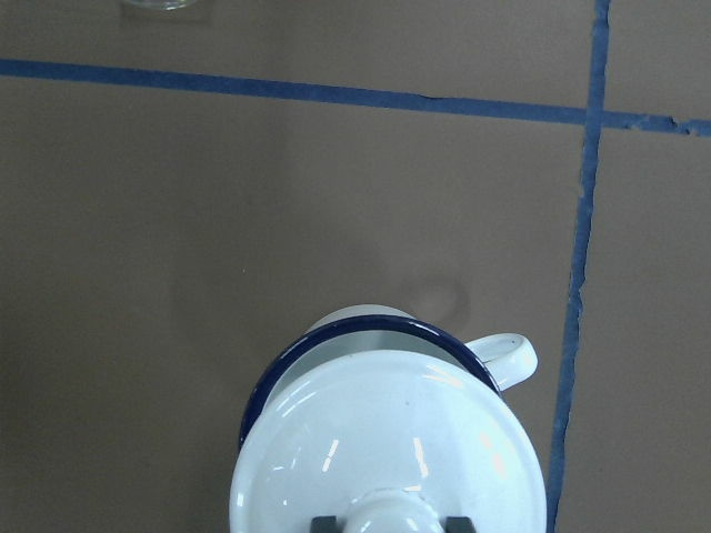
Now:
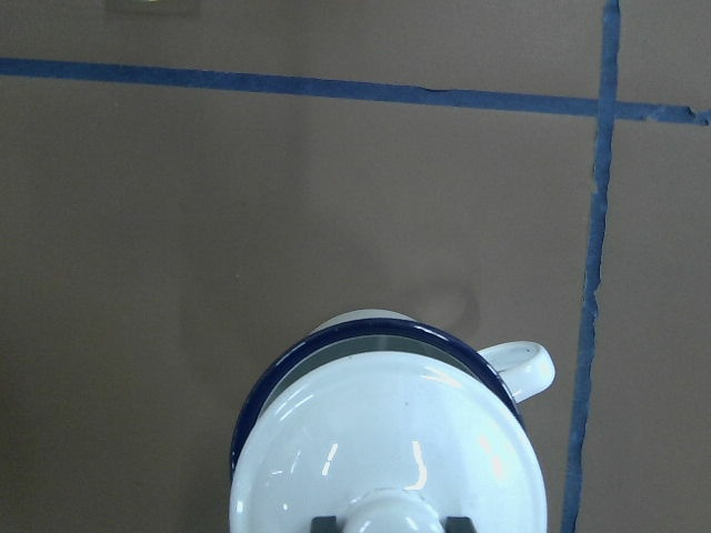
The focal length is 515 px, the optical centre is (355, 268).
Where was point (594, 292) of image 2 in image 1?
[579, 289]
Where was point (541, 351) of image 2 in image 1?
[525, 342]
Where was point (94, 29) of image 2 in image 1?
[110, 34]
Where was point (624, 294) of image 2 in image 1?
[607, 292]
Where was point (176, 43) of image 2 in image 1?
[188, 49]
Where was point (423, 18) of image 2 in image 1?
[423, 29]
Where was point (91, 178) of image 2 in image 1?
[107, 176]
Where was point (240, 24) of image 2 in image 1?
[249, 32]
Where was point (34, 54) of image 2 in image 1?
[53, 58]
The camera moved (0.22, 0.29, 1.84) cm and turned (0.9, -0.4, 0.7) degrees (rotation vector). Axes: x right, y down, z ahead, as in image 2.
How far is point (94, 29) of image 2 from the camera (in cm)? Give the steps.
In image 1: (110, 34)
Lens distortion: small
Without the rotation = (110, 34) rotated by (-0.9, 0.4, -0.7) degrees = (113, 47)
Parallax in x = 113 - 94 = 19 px
Pixels from centre = 113 - 355 = -242 px
Depth = (focal length * move right - pixels from centre * move ahead) / parallax = (515 * 0.22 - (-242) * 1.84) / 19 = (113.3 - (-445.28)) / 19 = 558.58 / 19 = 29.4 cm
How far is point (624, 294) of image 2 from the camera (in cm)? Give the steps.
In image 1: (607, 292)
Lens distortion: small
Without the rotation = (607, 292) rotated by (-0.9, 0.4, -0.7) degrees = (612, 297)
Parallax in x = 612 - 624 = -12 px
Pixels from centre = 612 - 355 = 257 px
Depth = (focal length * move right - pixels from centre * move ahead) / parallax = (515 * 0.22 - 257 * 1.84) / (-12) = (113.3 - 472.88) / (-12) = -359.58 / (-12) = 30.0 cm
